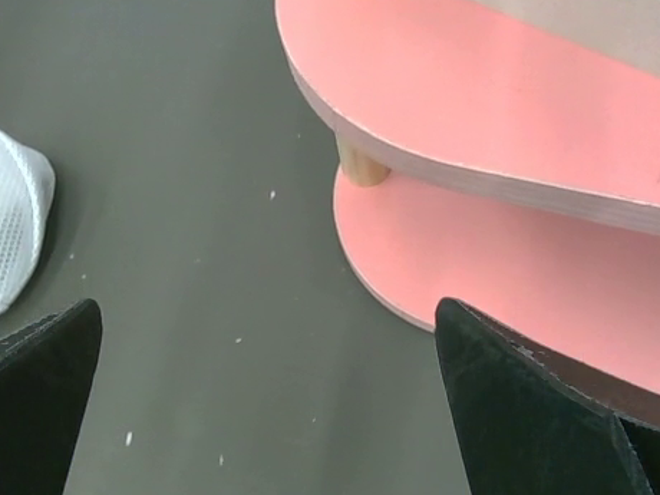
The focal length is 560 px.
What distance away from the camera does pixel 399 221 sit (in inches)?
13.61

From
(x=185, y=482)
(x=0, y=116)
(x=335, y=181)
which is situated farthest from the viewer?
(x=0, y=116)

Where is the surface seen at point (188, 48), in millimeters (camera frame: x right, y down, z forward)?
(-122, -172, 472)

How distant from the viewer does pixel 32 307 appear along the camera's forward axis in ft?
1.267

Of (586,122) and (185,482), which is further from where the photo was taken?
(185,482)

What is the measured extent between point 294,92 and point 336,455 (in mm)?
266

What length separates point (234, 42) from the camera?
0.467 m

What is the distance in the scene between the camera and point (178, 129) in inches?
17.12

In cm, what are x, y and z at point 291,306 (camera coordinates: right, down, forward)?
(-2.5, 3.7, 36.1)

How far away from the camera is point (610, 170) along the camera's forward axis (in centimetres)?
15.9

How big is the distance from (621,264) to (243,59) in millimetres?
315

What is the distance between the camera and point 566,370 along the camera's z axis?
9.9 centimetres

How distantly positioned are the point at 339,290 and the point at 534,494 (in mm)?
265

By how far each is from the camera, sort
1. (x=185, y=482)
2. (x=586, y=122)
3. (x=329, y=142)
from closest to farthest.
(x=586, y=122) → (x=185, y=482) → (x=329, y=142)

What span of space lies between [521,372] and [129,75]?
17.87 inches

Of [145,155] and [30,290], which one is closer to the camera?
[30,290]

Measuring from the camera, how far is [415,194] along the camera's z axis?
0.352m

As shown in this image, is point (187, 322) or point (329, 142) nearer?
point (187, 322)

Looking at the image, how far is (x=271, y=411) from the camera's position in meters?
0.335

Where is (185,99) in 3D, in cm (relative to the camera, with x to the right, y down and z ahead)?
(-11.8, -12.1, 44.8)

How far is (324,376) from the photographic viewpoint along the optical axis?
34.0 cm

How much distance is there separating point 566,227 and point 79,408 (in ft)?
0.928

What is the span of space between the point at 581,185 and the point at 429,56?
2.50 inches
